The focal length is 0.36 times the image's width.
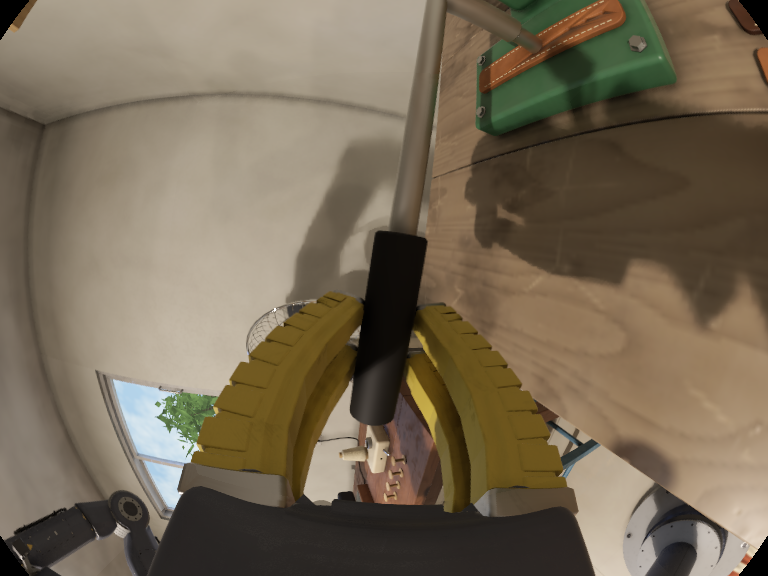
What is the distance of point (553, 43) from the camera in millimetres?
118

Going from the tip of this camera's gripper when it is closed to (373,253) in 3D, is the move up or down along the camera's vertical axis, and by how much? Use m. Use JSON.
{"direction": "up", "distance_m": 0.043}

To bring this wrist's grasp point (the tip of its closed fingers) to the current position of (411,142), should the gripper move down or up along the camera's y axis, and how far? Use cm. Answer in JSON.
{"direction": "up", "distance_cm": 9.6}

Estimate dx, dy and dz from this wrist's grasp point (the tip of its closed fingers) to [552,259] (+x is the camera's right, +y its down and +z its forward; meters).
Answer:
(0.129, -0.049, 0.040)

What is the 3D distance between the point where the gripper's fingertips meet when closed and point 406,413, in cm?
64.3

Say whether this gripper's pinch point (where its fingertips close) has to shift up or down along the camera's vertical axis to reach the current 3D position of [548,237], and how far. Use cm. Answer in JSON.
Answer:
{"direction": "up", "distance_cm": 6.7}

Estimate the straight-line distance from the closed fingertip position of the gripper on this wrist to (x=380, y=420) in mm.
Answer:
44

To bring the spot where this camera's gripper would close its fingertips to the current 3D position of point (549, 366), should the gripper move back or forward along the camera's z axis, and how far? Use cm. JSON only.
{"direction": "forward", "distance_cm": 3.4}

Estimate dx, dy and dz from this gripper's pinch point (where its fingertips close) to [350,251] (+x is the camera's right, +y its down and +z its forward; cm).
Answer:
(-12.7, -16.4, 88.3)

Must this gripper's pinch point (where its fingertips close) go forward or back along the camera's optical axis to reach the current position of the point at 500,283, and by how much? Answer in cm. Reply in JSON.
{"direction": "forward", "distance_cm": 9.8}

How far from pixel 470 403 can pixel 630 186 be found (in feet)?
0.55

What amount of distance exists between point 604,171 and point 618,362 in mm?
126

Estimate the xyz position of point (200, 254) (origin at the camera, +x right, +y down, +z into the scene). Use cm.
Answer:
(-67.7, -12.4, 85.6)

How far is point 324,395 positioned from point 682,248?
0.664 ft

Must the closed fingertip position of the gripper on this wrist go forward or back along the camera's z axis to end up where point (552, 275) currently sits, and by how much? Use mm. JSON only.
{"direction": "forward", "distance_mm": 39}

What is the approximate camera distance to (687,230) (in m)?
0.08

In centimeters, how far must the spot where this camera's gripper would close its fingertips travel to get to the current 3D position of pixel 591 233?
15.6

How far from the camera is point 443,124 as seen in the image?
1.162 feet

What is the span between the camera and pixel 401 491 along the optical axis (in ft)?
2.21

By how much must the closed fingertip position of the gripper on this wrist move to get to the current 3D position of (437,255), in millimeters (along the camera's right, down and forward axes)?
(72, -70, 220)
